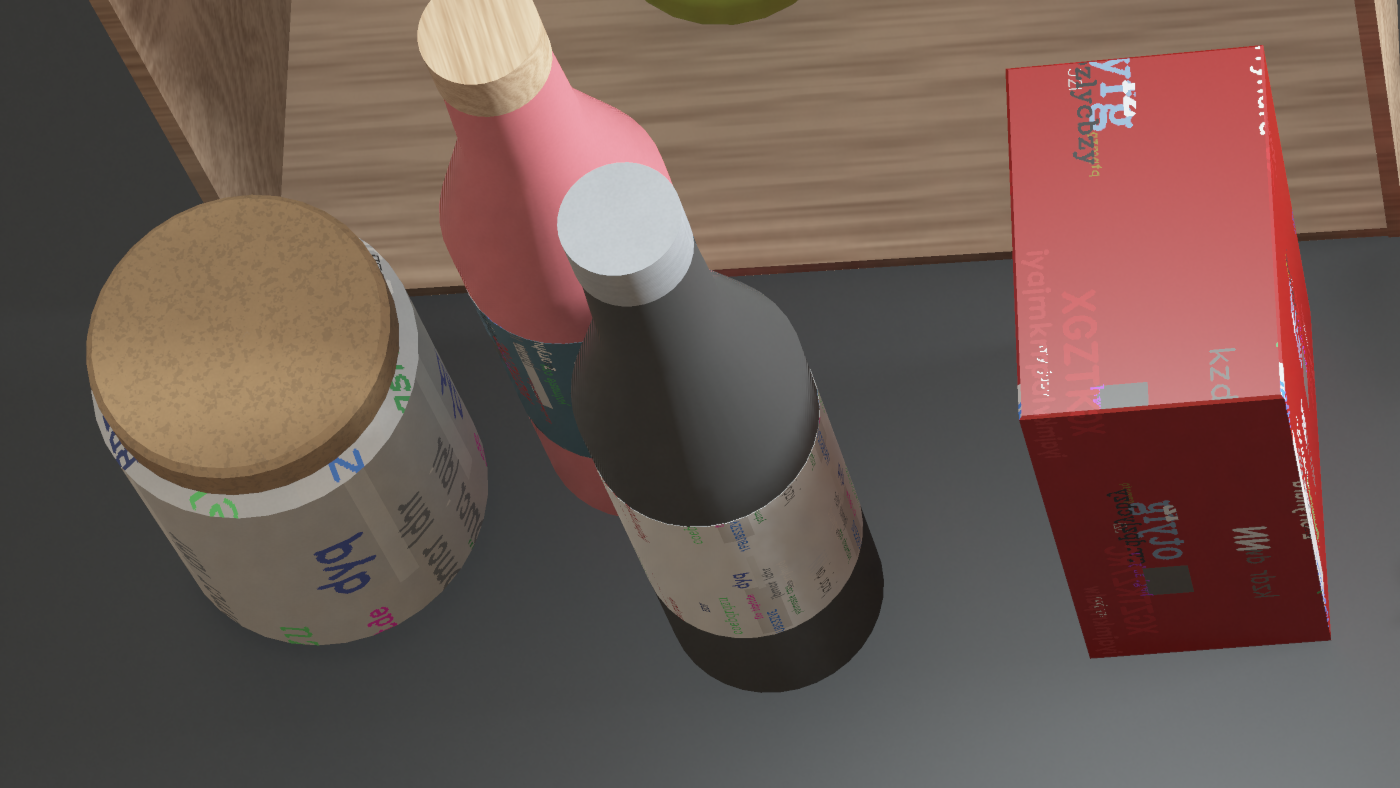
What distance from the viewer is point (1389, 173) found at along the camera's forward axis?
1.52 m

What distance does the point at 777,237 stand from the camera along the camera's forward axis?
1.58 meters

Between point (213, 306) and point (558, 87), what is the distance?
14.1cm

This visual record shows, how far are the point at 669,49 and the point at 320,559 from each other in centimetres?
20.3

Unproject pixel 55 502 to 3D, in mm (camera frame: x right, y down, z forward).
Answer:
(-182, 31, 1589)

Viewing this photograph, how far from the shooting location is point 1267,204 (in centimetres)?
138.6

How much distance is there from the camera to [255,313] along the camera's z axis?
1472 millimetres

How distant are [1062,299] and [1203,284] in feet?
0.11

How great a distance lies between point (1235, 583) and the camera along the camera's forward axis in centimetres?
146.8

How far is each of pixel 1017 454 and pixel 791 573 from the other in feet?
0.35

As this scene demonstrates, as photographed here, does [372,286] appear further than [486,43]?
Yes

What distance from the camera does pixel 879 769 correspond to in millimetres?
1513

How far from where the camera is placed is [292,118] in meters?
1.62

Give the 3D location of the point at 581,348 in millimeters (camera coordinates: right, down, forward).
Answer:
(-30, -11, 1411)

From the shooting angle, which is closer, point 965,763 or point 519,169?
point 519,169

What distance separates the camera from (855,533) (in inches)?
58.60

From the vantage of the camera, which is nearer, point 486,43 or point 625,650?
point 486,43
